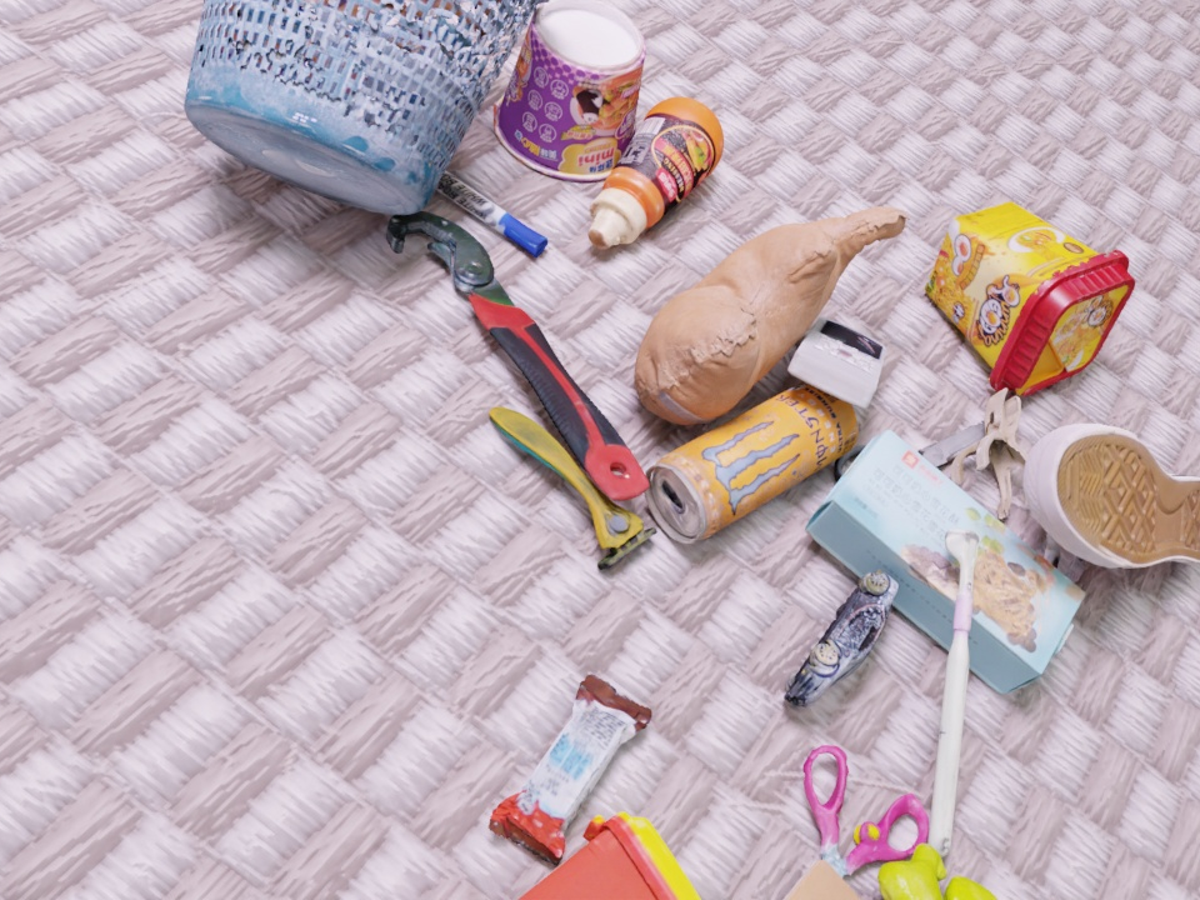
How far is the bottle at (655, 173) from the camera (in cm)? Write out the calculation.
Edge pixels: (696, 100), (601, 249)
Actual size ~ 13.2 cm
Apparent size = sqrt((696 - 601)**2 + (249 - 100)**2) = 177 px
Focal length ~ 1150 px
Distance = focal length * actual size / apparent size = 1150 * 13.2 / 177 = 85.8 cm
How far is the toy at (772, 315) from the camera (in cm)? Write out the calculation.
Edge pixels: (880, 207), (669, 423)
Actual size ~ 20.3 cm
Apparent size = sqrt((880 - 669)**2 + (423 - 207)**2) = 302 px
Distance = focal length * actual size / apparent size = 1150 * 20.3 / 302 = 77.3 cm
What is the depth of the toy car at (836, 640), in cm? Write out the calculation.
Edge pixels: (886, 573), (799, 707)
Actual size ~ 9.7 cm
Apparent size = sqrt((886 - 799)**2 + (707 - 573)**2) = 160 px
Distance = focal length * actual size / apparent size = 1150 * 9.7 / 160 = 69.7 cm
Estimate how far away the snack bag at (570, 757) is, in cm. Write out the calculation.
Edge pixels: (618, 692), (520, 844)
Actual size ~ 9.6 cm
Apparent size = sqrt((618 - 520)**2 + (844 - 692)**2) = 181 px
Distance = focal length * actual size / apparent size = 1150 * 9.6 / 181 = 61.0 cm
